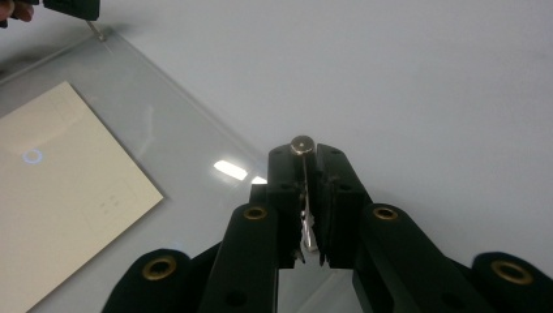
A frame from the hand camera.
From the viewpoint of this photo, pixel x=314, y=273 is 121 mm away.
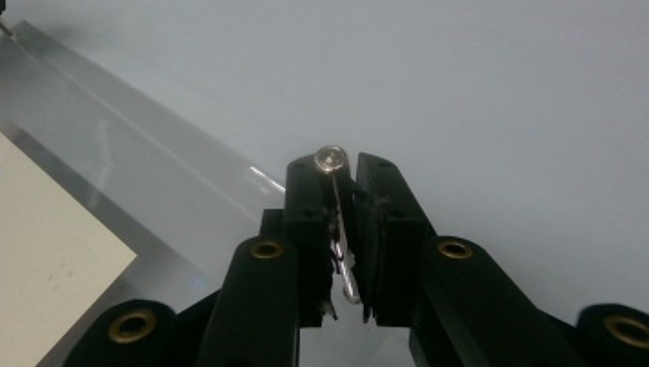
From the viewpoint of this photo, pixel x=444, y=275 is 67 mm away.
